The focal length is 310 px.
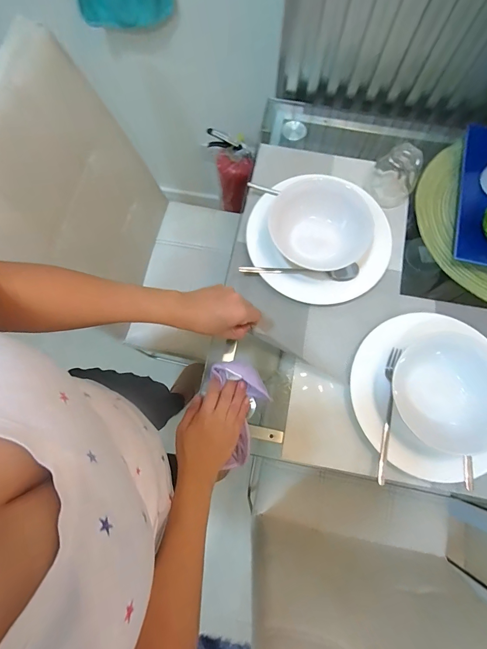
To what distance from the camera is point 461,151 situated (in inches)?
23.28

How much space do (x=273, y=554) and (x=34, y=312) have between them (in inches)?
22.04

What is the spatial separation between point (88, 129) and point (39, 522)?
69.2 cm

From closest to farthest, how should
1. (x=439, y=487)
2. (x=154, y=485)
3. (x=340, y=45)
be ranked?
1. (x=154, y=485)
2. (x=439, y=487)
3. (x=340, y=45)

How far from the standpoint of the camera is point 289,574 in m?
0.53

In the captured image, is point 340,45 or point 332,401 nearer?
point 332,401

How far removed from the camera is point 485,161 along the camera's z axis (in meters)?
0.58

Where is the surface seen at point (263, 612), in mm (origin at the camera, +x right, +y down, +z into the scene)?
(30, 422, 458)

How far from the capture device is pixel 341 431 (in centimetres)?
48.1

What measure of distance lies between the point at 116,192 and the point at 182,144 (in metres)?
0.52

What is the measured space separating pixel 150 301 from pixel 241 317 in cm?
12.0

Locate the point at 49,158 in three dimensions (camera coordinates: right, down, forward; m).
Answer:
(-0.379, -0.325, 0.613)

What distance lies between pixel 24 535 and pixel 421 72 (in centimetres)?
82.3

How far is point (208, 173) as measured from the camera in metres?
1.20

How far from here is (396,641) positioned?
0.46 meters

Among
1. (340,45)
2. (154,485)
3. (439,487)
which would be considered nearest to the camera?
(154,485)

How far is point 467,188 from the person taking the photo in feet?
1.91

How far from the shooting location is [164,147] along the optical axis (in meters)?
1.18

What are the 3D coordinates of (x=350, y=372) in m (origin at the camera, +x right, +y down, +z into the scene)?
(0.171, 0.076, 0.499)

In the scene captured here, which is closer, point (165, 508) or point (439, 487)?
point (165, 508)

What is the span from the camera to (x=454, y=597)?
554 millimetres

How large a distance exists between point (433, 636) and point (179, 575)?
440 millimetres

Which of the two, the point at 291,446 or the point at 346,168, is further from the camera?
the point at 346,168
